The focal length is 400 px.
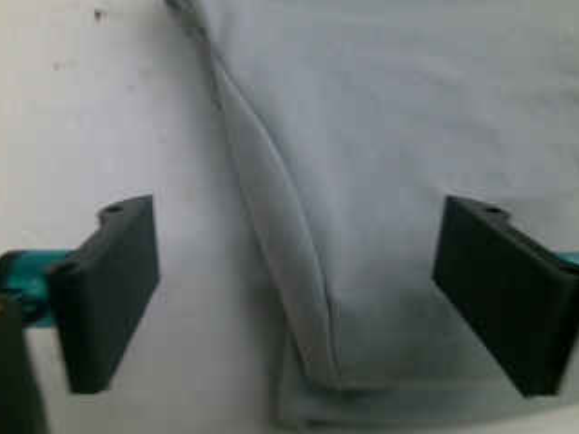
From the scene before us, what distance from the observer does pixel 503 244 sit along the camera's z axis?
8.3 cm

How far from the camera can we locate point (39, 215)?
0.13m

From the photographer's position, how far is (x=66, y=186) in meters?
0.14

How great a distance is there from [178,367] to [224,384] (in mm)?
15

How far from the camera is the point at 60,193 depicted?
13.9 centimetres

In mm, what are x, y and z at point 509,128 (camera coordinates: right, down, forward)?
(109, -45, 204)

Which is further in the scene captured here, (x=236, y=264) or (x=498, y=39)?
(x=498, y=39)

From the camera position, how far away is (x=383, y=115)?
7.44 inches

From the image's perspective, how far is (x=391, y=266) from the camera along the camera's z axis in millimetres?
140

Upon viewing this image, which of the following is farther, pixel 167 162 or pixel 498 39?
pixel 498 39

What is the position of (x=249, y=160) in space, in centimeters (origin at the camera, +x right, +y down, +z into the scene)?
(-1.5, -2.1, 14.8)

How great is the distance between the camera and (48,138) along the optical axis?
0.15 metres

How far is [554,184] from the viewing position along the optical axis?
0.19 metres

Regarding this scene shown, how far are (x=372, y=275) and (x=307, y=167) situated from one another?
0.166 feet

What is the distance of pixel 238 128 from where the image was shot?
157 millimetres

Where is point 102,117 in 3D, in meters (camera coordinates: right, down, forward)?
(-0.079, -0.042, 0.161)

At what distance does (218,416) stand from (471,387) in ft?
0.25

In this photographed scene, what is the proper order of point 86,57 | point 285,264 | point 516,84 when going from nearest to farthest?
point 285,264, point 86,57, point 516,84

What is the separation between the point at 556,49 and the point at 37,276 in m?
0.30

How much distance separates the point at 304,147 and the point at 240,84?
0.130 ft

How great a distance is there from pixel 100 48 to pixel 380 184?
145mm

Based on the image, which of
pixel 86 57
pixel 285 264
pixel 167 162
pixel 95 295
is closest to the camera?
pixel 95 295

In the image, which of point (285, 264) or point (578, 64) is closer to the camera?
point (285, 264)
